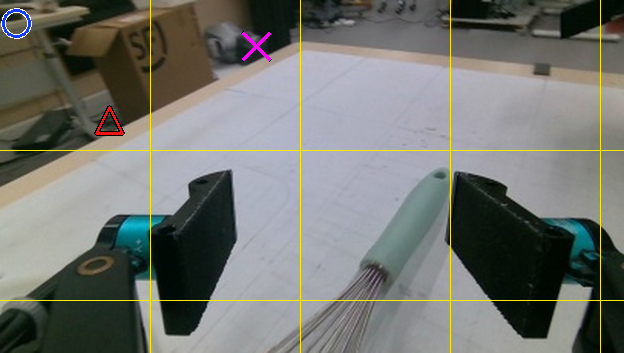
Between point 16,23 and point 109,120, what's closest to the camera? point 16,23
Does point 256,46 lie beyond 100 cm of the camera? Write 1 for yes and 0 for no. 1
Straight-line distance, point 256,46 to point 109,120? 107.8 cm
